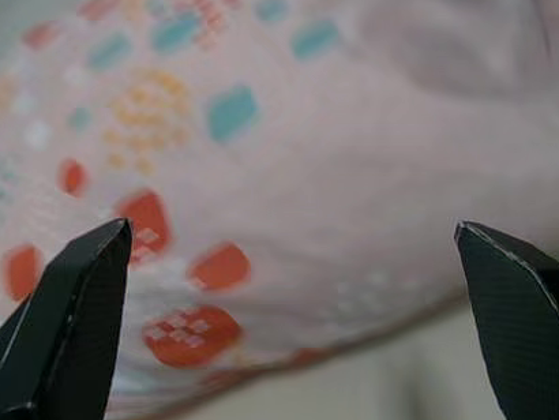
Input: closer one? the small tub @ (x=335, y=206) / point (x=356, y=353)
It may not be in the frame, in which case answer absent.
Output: absent
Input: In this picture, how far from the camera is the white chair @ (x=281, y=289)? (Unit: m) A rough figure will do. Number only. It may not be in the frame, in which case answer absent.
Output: absent
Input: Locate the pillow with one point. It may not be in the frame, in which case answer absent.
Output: (x=265, y=131)
